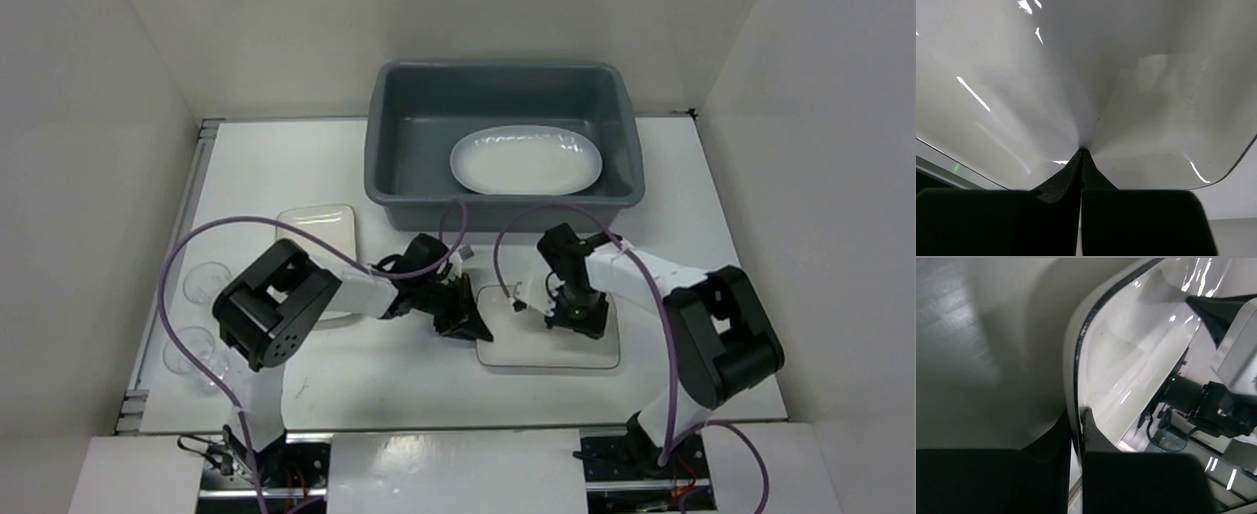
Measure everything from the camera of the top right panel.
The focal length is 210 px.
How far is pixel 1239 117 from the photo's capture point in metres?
0.125

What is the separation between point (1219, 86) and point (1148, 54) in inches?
1.68

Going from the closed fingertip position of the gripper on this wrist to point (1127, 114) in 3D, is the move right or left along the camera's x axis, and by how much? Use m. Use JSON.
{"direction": "right", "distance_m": 0.026}

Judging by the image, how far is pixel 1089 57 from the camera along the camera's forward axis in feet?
0.298

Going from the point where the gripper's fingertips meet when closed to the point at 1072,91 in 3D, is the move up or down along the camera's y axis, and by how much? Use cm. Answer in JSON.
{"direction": "up", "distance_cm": 3.7}

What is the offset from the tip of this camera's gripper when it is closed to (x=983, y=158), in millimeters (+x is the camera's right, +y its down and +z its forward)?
(-84, 8, 24)

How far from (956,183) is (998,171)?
0.241 feet

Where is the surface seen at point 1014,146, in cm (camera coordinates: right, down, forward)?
(-5.6, 1.5, 15.3)

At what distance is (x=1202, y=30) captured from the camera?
0.080m

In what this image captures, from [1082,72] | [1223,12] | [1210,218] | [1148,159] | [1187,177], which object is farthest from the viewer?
[1210,218]

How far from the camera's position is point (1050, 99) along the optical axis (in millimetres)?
112

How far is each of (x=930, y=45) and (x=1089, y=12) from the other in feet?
0.227

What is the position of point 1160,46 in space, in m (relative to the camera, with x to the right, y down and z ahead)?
(0.029, -0.033, 0.085)

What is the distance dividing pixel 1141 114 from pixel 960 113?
107 mm

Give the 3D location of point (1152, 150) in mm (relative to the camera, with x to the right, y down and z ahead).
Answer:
(45, 18, 152)

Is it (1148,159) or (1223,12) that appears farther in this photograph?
(1148,159)

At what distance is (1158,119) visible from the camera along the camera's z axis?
0.122m

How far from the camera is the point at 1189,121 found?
0.125 m

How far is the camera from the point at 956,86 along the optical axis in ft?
0.349

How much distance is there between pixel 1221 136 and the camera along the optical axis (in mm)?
141

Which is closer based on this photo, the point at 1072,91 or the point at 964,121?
the point at 1072,91

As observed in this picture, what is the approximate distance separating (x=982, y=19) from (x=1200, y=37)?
3.35 inches

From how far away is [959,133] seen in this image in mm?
143

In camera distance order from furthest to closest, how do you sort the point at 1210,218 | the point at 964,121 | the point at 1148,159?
the point at 1210,218, the point at 1148,159, the point at 964,121

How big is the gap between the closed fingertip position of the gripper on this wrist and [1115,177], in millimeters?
58

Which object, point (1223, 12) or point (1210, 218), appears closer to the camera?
point (1223, 12)

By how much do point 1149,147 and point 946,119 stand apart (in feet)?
0.443
